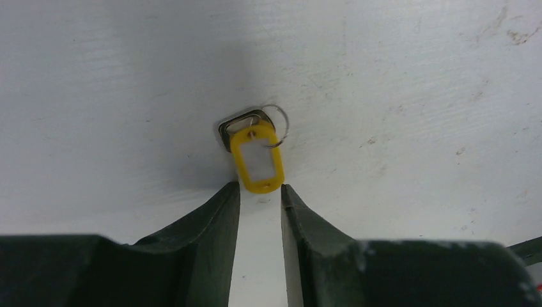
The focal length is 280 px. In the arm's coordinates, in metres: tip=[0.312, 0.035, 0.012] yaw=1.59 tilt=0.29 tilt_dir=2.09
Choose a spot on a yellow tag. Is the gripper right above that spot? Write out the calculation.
Yellow tag: pixel (257, 160)
Going straight down, the gripper lands at: (259, 187)
Offset right in the image ≈ 0.000 m
Offset up in the image ≈ 0.019 m
Image right, in the arm's axes = (cos(yaw), sin(yaw)) = (cos(1.59), sin(1.59)) = (-0.019, 1.000)
Image up, in the arm's axes = (-sin(yaw), cos(yaw)) = (-1.000, -0.019)
Move = offset right * image right + offset up * image up = 0.000 * (-0.019, 1.000) + 0.019 * (-1.000, -0.019) = (-0.019, 0.000) m
Goal = tip + move = (0.312, 0.035) + (-0.019, 0.000) = (0.293, 0.035) m
Length of the move = sqrt((-0.019)^2 + 0.000^2) = 0.019 m
Lined up (within 0.02 m)? 0.019 < 0.02, so yes
